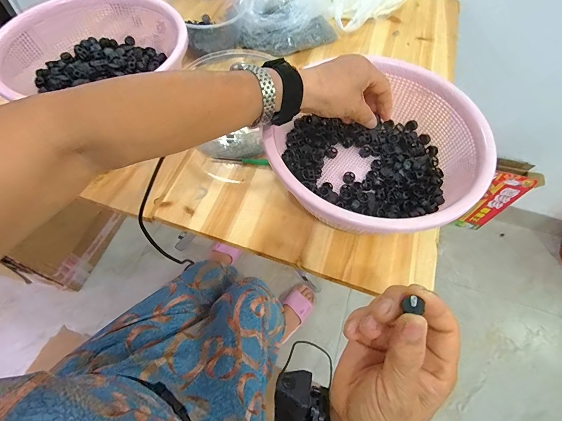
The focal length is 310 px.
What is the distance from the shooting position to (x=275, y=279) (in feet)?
3.887

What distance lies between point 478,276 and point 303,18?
113.5 centimetres

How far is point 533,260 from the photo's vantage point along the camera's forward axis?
1.243 meters

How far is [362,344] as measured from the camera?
25.3 centimetres

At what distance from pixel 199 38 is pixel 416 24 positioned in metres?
0.472

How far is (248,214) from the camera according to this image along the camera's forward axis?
0.444m

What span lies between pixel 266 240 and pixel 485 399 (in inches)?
42.97

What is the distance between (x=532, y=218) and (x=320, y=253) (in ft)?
4.393

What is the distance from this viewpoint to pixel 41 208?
228 mm

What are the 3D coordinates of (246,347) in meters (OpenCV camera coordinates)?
(-0.065, 0.256, 0.584)

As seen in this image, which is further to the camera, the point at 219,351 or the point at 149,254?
the point at 149,254

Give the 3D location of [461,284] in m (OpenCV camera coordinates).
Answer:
(0.691, 0.283, 1.197)

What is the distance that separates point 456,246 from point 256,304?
3.200 ft

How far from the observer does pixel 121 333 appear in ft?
1.750

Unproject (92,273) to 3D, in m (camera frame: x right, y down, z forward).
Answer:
(-0.732, 0.247, 1.214)

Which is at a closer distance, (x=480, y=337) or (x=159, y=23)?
(x=159, y=23)

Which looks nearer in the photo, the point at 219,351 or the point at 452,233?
the point at 219,351

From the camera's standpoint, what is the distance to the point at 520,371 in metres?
1.058

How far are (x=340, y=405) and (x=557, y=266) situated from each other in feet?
4.769

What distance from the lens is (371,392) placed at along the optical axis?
0.681 ft

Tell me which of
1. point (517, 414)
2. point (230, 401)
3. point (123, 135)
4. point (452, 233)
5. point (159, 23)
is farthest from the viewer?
point (452, 233)

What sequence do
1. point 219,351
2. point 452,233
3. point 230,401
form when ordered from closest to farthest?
point 230,401, point 219,351, point 452,233

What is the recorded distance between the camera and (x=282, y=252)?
1.357 feet
